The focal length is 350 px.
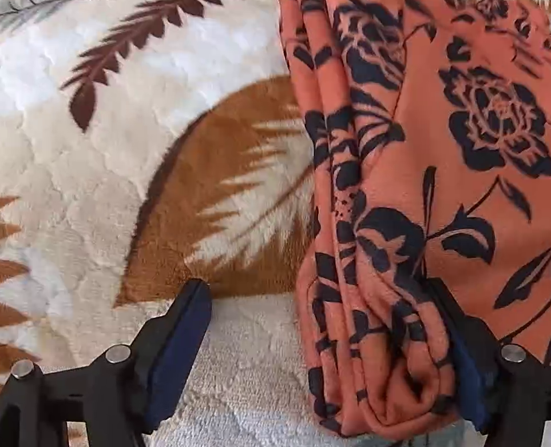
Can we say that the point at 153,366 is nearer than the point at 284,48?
Yes

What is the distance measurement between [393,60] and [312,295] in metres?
0.098

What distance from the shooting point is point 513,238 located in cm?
10.6

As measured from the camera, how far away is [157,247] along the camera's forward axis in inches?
5.18

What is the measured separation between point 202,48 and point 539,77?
0.205m

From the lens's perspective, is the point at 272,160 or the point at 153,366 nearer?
the point at 153,366

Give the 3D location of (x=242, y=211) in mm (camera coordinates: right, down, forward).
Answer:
(-13, -5, 143)

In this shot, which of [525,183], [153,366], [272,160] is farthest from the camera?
[272,160]

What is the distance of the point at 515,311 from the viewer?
9.9 cm

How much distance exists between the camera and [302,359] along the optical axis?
0.120m

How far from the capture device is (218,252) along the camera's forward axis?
13.4cm

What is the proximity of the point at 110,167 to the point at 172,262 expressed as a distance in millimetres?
53

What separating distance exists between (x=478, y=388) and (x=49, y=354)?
0.137 meters

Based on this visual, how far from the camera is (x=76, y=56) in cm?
16.5

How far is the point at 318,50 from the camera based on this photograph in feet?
0.437

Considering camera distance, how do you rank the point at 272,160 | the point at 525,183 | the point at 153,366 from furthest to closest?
the point at 272,160, the point at 525,183, the point at 153,366

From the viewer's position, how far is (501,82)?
14.2 cm

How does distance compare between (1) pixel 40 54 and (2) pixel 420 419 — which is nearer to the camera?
(2) pixel 420 419

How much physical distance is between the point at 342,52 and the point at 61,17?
19.8 cm

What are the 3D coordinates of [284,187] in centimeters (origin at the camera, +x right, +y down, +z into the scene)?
(0.4, -1.5, 15.0)

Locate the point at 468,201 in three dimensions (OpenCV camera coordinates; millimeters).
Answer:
(67, -7, 109)

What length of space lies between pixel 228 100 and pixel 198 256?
0.082 metres

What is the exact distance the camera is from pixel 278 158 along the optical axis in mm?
156
